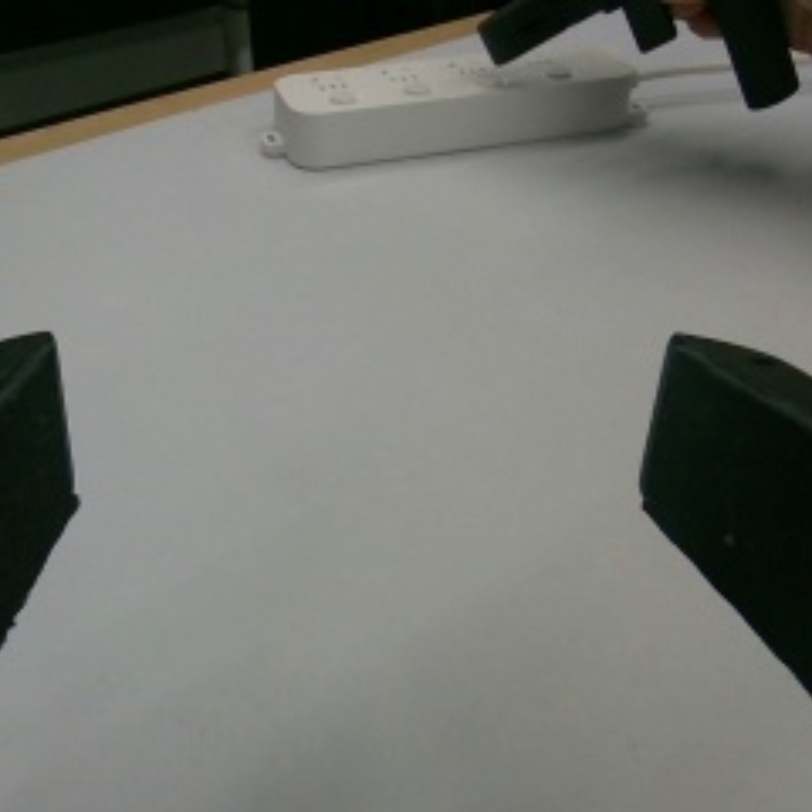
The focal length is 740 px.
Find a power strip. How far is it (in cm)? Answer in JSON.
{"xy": [370, 113], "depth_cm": 38.9}
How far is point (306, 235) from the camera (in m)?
0.35
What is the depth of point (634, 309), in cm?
29.3
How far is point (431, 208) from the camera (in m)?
0.37
